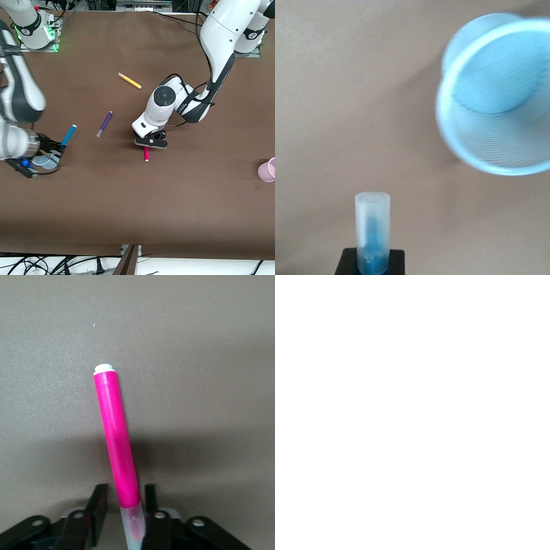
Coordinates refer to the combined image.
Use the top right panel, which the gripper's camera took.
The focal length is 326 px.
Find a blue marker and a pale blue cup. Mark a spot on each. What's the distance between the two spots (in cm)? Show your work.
Blue marker: pixel (373, 217), depth ≈ 14.3 cm
Pale blue cup: pixel (525, 104), depth ≈ 26.1 cm
Difference across the image ≈ 13.2 cm
Depth difference = 26.1 - 14.3 = 11.8 cm
Total distance = √(difference across the image² + depth difference²) = √(13.2² + 11.8²) = 17.7 cm
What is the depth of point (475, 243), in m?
0.349
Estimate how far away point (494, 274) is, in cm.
36.7
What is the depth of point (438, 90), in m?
0.277
